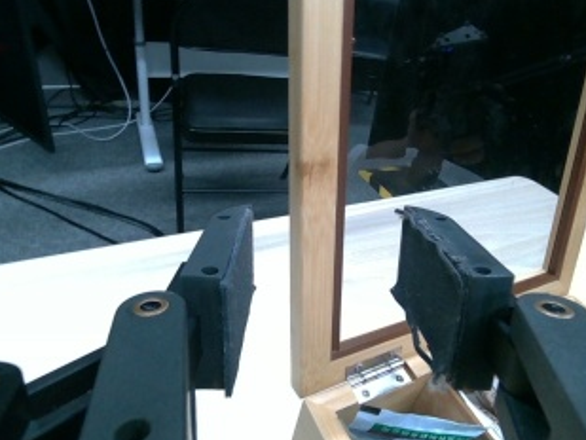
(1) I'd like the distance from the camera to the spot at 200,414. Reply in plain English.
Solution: From where the picture was taken, the spot at 200,414 is about 27.2 centimeters away.
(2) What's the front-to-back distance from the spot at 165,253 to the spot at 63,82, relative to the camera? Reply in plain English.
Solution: The difference in camera distance, the spot at 63,82 minus the spot at 165,253, is 152.7 centimeters.
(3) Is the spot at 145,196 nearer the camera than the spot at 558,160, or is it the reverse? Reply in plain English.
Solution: Out of the spot at 145,196 and the spot at 558,160, closest to the camera is the spot at 558,160.
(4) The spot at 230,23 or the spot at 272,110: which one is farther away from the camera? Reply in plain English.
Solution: Seen from the camera, of the spot at 230,23 and the spot at 272,110 the further one is the spot at 272,110.
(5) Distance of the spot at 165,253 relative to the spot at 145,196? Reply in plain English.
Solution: Straight-line distance, the spot at 145,196 to the spot at 165,253: 118.8 centimeters.
